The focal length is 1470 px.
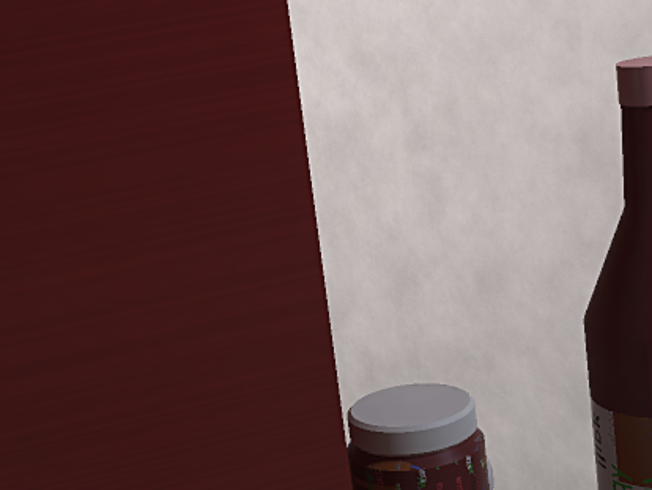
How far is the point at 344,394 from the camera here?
1.540m

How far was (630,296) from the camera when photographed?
0.645 m

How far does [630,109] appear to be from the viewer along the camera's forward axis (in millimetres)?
640

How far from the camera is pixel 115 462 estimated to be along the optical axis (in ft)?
1.925

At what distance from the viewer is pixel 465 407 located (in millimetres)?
688

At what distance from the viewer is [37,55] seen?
1.795 feet

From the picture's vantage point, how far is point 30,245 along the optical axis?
55.9 cm

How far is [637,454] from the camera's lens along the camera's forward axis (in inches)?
25.79

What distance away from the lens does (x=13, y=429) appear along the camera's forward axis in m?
0.569
